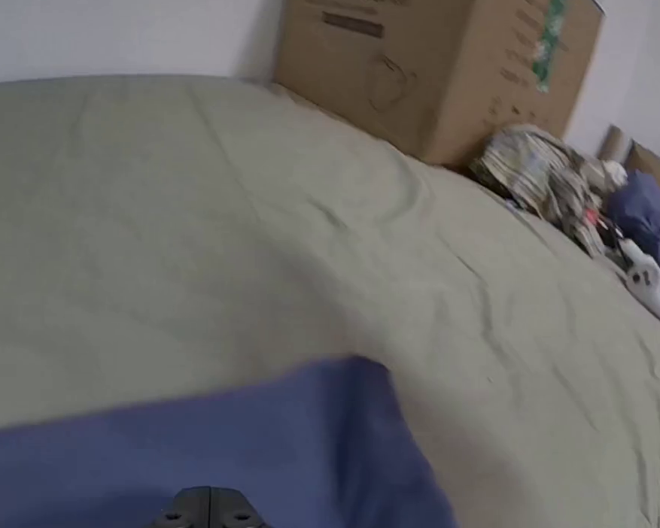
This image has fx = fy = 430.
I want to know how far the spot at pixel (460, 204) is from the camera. Its depth is about 24.9 inches.
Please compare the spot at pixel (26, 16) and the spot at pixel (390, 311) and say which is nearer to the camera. the spot at pixel (390, 311)
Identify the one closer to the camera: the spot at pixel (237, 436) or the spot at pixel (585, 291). The spot at pixel (237, 436) is nearer the lens.
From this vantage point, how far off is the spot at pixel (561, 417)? Close to 12.0 inches.
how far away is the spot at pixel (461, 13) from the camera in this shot The spot at pixel (461, 13) sits about 26.1 inches away.
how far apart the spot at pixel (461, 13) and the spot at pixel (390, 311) Around 23.8 inches, point to point.
